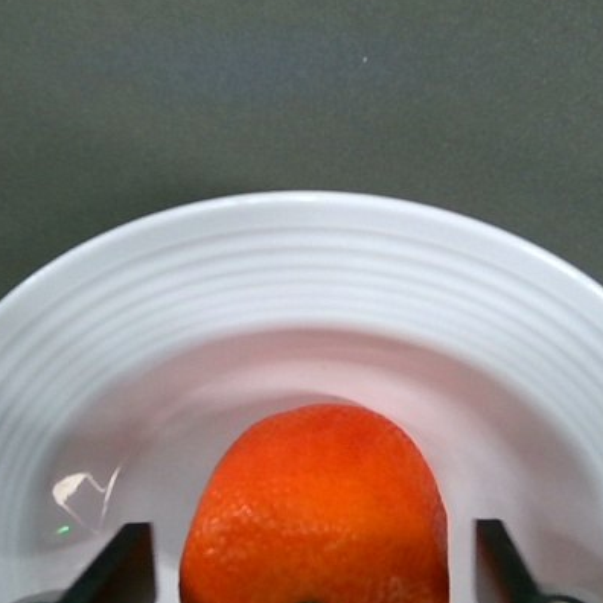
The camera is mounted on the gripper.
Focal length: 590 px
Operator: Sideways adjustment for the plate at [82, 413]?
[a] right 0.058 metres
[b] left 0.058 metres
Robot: [b]
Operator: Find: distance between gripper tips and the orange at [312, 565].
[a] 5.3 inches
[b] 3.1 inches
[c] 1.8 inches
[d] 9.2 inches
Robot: [c]
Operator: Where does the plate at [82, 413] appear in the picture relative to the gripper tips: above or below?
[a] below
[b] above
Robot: [b]
